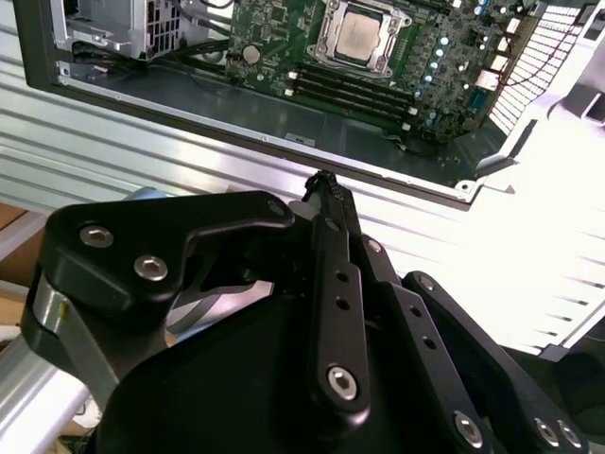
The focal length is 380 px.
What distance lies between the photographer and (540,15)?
36.0 cm

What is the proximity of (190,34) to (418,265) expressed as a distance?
47.1 cm

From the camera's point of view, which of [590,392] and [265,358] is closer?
[265,358]

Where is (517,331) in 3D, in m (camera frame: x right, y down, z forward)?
(0.384, 0.191, 0.659)

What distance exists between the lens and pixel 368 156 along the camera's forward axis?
395mm

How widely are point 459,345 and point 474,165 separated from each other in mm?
296

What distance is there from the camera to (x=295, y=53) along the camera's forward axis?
439 millimetres

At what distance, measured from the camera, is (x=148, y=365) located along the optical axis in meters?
0.063

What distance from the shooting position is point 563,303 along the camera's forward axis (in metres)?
0.610

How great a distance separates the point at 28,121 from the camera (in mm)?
559

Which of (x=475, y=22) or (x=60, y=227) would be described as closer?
(x=60, y=227)

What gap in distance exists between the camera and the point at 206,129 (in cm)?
34.5

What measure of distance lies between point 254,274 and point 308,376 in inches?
2.08

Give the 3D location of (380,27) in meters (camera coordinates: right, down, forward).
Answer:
(0.087, -0.215, 0.408)

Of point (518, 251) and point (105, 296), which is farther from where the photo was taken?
point (518, 251)

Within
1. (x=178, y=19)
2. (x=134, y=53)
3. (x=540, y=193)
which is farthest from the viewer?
(x=540, y=193)

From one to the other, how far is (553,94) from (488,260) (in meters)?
0.345

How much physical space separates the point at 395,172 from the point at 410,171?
0.055m

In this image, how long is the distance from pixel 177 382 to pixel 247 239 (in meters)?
0.052

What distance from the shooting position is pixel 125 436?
0.167 feet

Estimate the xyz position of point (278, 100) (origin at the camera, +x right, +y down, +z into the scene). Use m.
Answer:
(-0.028, -0.153, 0.464)

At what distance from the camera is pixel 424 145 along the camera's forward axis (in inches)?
18.13

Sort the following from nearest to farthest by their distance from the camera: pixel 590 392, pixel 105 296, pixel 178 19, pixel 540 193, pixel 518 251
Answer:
pixel 105 296, pixel 178 19, pixel 540 193, pixel 518 251, pixel 590 392
